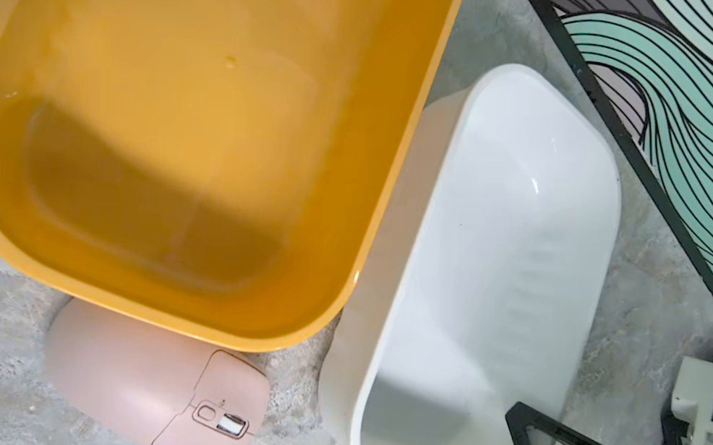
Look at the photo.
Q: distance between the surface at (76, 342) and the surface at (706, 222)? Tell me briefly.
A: Roughly 60.6 centimetres.
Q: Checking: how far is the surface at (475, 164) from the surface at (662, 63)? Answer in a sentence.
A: It comes to 20.3 centimetres.
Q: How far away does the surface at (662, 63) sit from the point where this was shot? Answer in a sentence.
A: It's 41.3 centimetres away.
